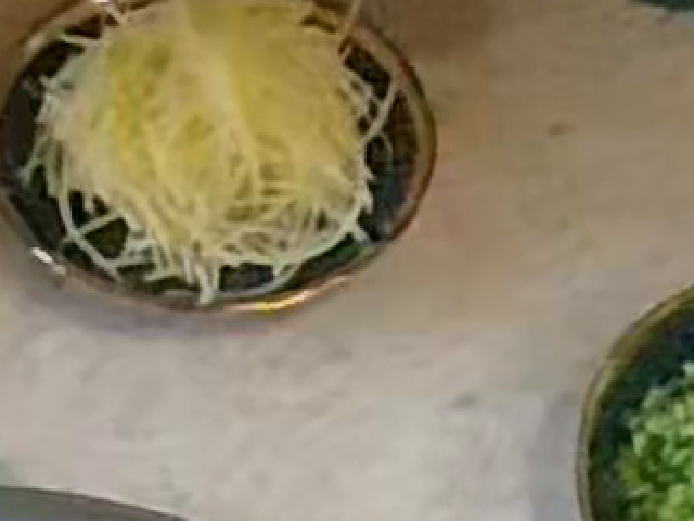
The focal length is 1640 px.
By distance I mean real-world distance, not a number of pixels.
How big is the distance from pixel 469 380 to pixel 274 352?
72 mm

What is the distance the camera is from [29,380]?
57.3 centimetres

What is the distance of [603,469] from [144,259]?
17.9cm

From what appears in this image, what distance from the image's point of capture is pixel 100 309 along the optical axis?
0.597 metres

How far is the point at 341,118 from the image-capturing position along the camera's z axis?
633 millimetres

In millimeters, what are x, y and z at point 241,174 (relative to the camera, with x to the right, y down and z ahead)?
(-39, -32, 604)

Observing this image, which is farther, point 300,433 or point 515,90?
point 515,90

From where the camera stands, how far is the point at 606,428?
55.9cm

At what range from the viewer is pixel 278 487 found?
56.2 cm

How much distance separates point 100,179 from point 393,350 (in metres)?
0.125

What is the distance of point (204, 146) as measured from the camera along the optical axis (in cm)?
60.0

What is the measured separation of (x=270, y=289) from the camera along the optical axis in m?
0.605

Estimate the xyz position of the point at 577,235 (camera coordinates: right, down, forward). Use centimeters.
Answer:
(8.8, -0.9, 63.2)

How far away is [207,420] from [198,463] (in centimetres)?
1.8

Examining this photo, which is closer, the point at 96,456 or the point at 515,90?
the point at 96,456

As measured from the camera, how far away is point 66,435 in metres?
0.564

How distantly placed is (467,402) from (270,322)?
3.07 inches

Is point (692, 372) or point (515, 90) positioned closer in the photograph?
point (692, 372)

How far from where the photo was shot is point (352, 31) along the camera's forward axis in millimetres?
662

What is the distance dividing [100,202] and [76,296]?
3.5 centimetres

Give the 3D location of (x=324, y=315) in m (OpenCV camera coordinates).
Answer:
(-0.009, 0.021, 0.605)
